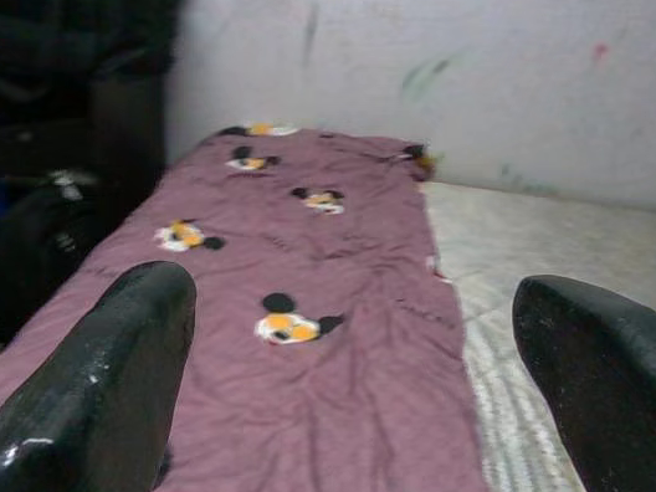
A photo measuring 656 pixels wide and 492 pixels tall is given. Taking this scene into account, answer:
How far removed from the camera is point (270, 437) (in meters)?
0.537

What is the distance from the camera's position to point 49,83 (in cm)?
100.0

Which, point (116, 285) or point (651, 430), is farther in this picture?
point (116, 285)

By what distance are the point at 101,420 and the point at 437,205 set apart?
1220 mm

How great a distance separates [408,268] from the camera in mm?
893

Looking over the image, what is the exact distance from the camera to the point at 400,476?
0.510 m

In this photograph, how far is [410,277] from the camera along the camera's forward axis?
2.860 ft

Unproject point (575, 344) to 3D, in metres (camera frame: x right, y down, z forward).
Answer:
(0.040, 0.016, 0.080)

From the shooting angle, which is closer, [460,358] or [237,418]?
[237,418]

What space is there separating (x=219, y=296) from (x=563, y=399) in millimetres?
717

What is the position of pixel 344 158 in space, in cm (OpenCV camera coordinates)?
(4.1, -22.2, 128.6)

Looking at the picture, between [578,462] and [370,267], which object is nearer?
[578,462]

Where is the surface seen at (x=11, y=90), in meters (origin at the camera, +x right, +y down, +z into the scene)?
(-0.633, -0.312, 1.009)

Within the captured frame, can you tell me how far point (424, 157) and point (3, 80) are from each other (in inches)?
37.69

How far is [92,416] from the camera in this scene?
0.195 ft

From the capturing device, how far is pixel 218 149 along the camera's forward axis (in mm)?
1260

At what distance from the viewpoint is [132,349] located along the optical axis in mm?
69

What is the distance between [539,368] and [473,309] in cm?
78.1

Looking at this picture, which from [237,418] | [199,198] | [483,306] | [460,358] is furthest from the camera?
[199,198]

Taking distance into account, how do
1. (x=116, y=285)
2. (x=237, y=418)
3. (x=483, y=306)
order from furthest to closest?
(x=483, y=306) > (x=237, y=418) > (x=116, y=285)

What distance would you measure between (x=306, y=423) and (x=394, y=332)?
0.723 feet

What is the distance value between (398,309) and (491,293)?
21.2 centimetres

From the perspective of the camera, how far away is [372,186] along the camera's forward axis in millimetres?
1206
